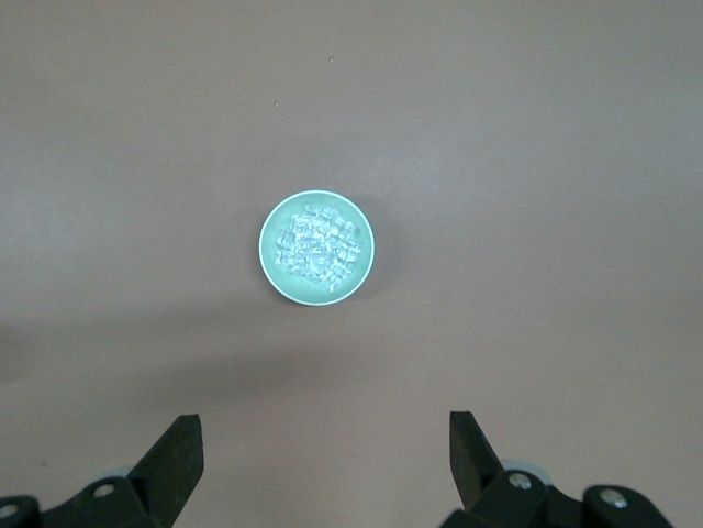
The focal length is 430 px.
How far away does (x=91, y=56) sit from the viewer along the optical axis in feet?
1.688

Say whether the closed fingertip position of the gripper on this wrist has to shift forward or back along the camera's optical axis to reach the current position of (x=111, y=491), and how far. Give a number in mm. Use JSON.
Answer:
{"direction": "back", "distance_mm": 61}

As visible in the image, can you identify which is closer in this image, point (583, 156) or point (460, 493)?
point (460, 493)

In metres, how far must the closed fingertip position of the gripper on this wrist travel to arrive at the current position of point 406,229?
0.410

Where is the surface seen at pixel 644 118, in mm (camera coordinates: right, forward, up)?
(381, 552, 193)

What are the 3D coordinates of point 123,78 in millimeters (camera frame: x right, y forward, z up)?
(-284, 519, 230)

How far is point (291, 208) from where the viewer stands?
51.3 centimetres

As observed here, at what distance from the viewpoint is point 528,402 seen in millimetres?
581

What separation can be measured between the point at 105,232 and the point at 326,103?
0.323 metres

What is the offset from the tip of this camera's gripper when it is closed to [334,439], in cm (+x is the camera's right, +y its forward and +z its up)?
(-1.6, 41.0, -17.5)

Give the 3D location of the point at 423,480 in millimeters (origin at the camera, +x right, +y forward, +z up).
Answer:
(96, 585, -297)

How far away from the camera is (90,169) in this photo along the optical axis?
52.7 centimetres

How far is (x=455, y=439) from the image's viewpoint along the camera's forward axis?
0.139m

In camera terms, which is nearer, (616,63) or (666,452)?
(616,63)

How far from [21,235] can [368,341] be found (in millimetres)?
461

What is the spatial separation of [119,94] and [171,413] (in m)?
0.412

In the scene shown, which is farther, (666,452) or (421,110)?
(666,452)

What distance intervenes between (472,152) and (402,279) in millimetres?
188

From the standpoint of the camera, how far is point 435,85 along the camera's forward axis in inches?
21.14

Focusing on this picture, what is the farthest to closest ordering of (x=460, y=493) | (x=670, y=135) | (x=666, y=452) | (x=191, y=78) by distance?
(x=666, y=452)
(x=670, y=135)
(x=191, y=78)
(x=460, y=493)

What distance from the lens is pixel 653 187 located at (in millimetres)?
562

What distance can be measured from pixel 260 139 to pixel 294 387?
1.065 ft

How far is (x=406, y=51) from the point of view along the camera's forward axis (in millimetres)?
531

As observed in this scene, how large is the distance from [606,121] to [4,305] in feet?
2.664

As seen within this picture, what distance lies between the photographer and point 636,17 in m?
0.540

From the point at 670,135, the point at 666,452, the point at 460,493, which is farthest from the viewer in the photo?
the point at 666,452

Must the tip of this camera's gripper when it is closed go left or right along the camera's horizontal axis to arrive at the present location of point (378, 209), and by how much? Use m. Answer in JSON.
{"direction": "right", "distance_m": 0.042}
